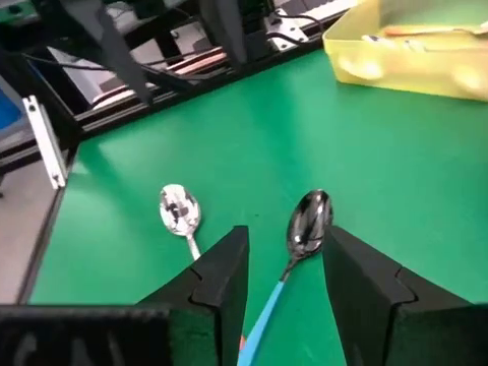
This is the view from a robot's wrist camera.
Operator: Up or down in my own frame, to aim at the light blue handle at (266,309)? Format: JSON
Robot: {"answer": "down"}
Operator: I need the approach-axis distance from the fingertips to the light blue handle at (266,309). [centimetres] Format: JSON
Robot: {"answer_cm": 12.5}
